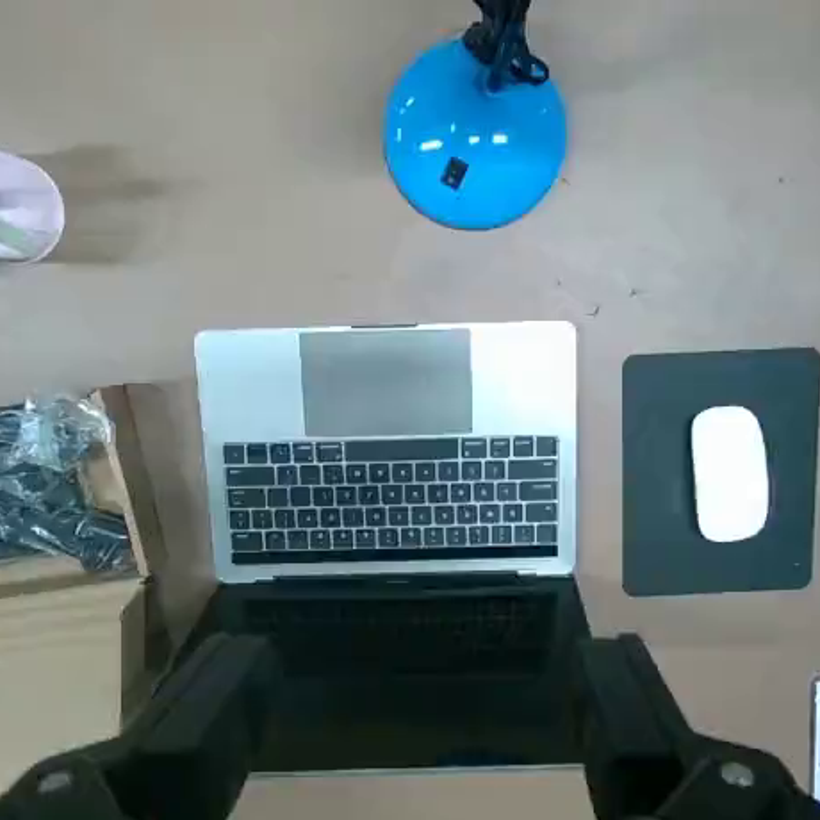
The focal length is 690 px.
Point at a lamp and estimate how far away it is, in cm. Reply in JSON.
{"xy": [475, 125], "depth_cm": 52.1}
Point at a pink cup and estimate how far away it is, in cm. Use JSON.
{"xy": [36, 220], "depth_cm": 50.4}
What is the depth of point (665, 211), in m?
0.538
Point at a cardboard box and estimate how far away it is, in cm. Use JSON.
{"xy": [20, 669], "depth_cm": 55.1}
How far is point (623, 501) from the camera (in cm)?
57.9
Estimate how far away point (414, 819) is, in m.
0.632
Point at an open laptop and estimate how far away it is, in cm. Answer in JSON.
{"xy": [387, 464], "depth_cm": 56.8}
